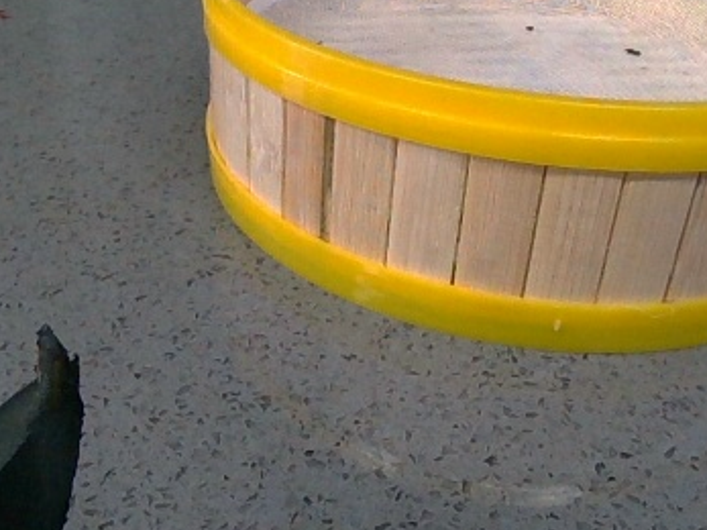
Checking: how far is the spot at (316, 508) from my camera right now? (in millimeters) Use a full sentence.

The spot at (316, 508) appears at a camera distance of 165 mm.

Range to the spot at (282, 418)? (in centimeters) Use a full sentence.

In camera coordinates, the spot at (282, 418) has a depth of 18.5 cm.

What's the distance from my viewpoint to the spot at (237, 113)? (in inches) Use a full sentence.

The spot at (237, 113) appears at a camera distance of 8.9 in.

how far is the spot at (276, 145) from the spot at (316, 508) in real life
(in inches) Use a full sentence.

The actual distance between the spot at (316, 508) and the spot at (276, 145) is close to 3.7 in.

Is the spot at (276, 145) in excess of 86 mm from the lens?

Yes.

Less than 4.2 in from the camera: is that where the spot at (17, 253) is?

No.

